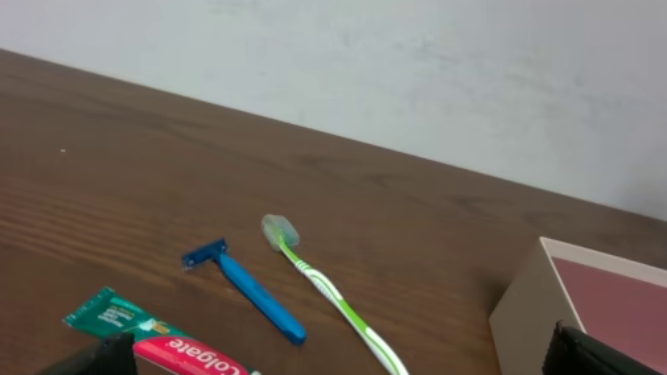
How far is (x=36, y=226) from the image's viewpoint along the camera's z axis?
34.0cm

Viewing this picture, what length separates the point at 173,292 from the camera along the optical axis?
1.029 feet

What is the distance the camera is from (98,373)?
0.079 meters

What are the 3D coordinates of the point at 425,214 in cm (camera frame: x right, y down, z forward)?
(10.7, 3.2, 49.5)

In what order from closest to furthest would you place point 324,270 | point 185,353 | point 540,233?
1. point 185,353
2. point 324,270
3. point 540,233

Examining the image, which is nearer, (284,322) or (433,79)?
(284,322)

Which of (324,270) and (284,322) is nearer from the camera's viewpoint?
(284,322)

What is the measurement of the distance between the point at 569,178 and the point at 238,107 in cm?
49.6

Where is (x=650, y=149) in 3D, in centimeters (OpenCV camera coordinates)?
(44.1, -5.2, 59.2)

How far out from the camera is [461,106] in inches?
23.28

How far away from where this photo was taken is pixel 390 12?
54.4 centimetres

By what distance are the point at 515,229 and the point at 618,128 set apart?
0.731 ft

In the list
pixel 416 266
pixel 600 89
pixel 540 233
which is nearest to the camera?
pixel 416 266

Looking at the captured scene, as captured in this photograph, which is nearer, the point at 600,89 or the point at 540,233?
the point at 540,233

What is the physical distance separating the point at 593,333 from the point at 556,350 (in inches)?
13.02

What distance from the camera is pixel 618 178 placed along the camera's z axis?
0.617m

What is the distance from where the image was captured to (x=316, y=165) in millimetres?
536

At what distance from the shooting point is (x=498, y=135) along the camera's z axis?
1.987 feet

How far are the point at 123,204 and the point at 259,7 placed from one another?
315 millimetres

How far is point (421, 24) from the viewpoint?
0.546 meters

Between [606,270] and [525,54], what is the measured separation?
0.330 metres

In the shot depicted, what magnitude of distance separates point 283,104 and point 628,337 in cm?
48.2

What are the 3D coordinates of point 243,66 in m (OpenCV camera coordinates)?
(-0.124, -0.167, 0.598)
